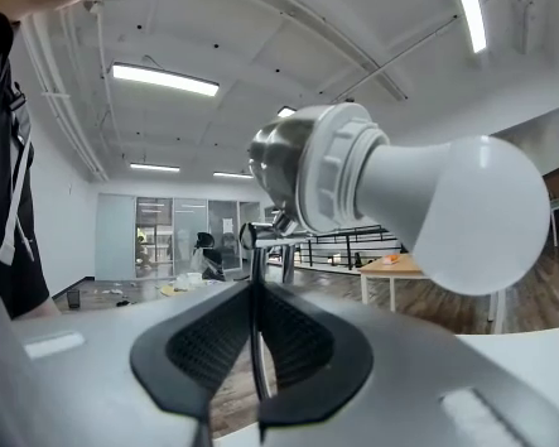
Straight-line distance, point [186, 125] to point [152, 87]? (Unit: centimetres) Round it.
132 cm
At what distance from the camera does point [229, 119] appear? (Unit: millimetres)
3575 mm
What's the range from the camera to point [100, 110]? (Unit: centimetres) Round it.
234 cm
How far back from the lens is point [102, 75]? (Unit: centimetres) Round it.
161 cm
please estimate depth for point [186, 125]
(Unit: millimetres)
3527 mm
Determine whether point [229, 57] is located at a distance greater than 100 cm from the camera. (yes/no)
Yes
